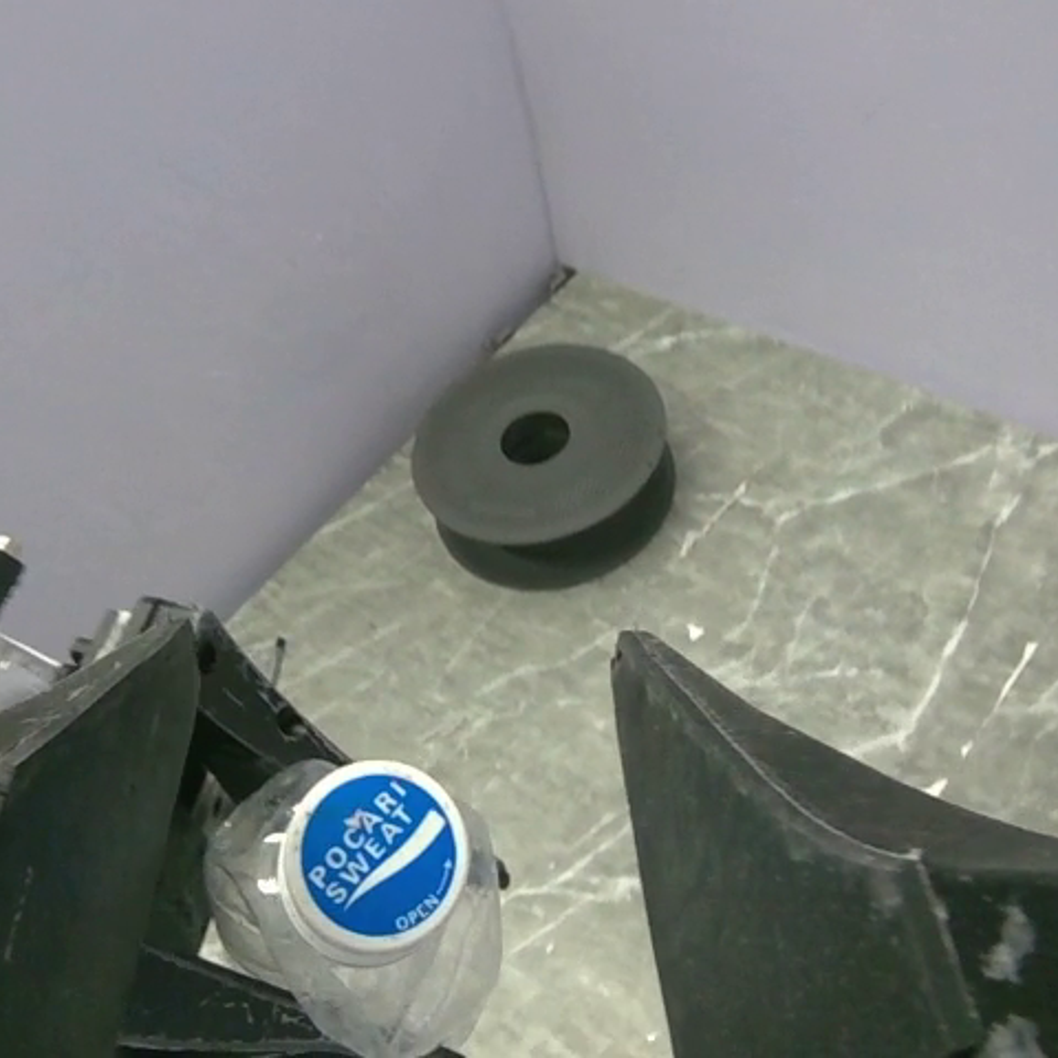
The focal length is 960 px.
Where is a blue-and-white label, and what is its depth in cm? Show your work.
Position in the image: (382, 858)
Endpoints: (342, 783), (414, 927)
Size in the image = √((414 − 342)² + (927 − 783)²) = 161 px
Physical size ≈ 2.5 cm
Distance from the camera = focal length × physical size ÷ size in the image = 960 × 2.5 ÷ 161 = 14.9 cm
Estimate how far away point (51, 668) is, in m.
0.168
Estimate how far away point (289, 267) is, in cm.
74.0
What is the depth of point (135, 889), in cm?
12.1
